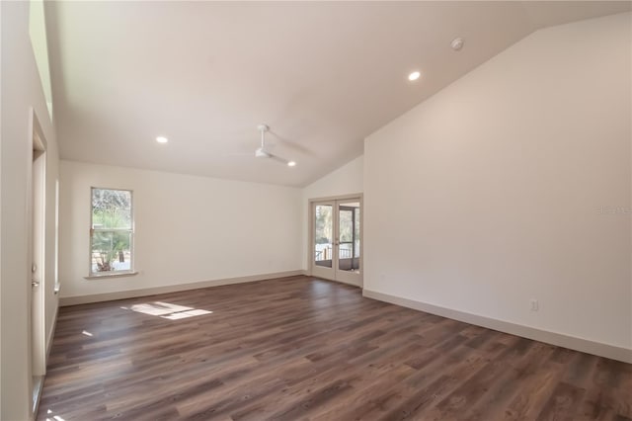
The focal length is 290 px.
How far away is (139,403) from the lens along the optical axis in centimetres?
231

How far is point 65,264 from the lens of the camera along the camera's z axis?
4938mm

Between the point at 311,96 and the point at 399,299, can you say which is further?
the point at 399,299

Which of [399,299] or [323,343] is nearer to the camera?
[323,343]

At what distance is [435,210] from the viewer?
4.66 m

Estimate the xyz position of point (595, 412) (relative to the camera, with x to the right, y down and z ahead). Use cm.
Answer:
(218, 157, 226)

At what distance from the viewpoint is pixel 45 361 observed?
2.80m

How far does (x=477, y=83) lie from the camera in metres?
4.23

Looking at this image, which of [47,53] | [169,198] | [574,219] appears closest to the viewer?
[47,53]

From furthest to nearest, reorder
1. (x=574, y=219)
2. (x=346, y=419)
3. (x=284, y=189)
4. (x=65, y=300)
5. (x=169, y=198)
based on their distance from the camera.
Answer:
(x=284, y=189) > (x=169, y=198) > (x=65, y=300) > (x=574, y=219) > (x=346, y=419)

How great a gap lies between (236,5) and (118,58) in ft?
4.56

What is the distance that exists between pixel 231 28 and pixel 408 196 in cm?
361

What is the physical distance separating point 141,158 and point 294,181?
3.54 m

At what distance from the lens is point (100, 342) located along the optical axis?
11.5 ft

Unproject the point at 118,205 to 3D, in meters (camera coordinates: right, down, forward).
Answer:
(-3.79, -0.10, 5.57)

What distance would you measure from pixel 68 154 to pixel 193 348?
13.1 feet

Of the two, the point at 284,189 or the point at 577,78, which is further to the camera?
the point at 284,189

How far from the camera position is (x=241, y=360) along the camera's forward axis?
3074 millimetres

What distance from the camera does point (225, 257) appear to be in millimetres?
6832

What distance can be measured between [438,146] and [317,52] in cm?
249

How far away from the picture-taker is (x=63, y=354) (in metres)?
3.17

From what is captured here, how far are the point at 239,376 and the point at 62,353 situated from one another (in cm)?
210

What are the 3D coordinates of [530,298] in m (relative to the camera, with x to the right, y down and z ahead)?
(2.75, 1.13, 3.72)
